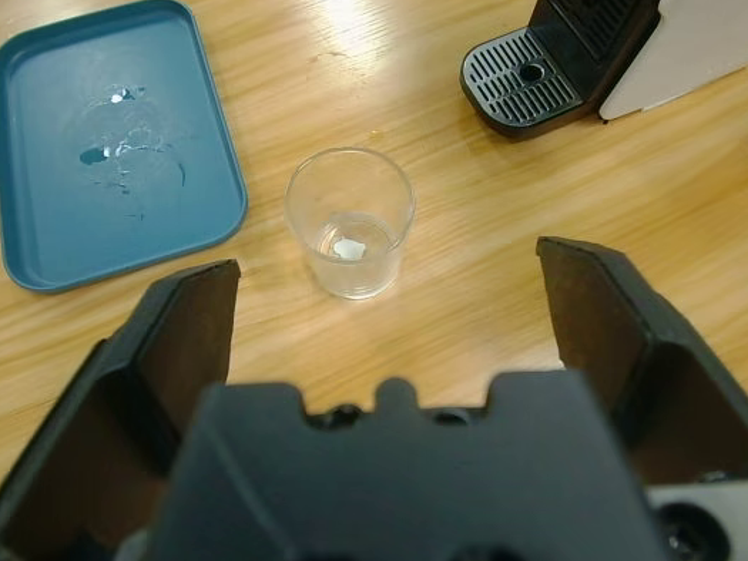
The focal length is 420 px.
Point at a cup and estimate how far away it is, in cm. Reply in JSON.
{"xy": [352, 221], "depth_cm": 31.3}
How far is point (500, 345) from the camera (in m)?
0.295
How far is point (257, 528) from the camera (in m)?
0.044
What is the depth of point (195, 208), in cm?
31.4
